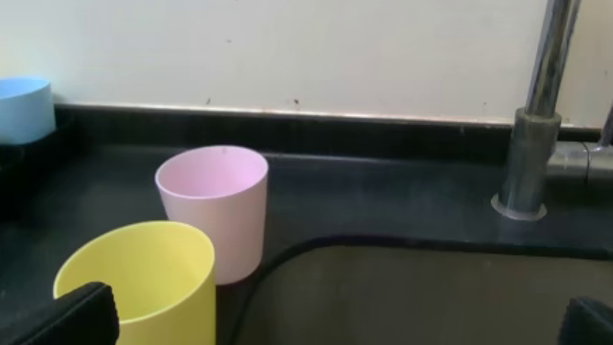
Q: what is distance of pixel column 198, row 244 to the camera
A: 0.259 metres.
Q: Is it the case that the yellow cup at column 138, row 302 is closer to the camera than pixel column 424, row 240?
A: Yes.
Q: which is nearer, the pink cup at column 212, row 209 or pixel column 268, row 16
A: The pink cup at column 212, row 209.
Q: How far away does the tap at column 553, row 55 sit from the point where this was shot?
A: 0.336 metres.
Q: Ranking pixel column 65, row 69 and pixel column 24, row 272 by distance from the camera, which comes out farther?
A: Pixel column 65, row 69.
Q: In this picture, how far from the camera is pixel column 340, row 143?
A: 0.494 metres.
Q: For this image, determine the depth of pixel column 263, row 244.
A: 0.349 metres.
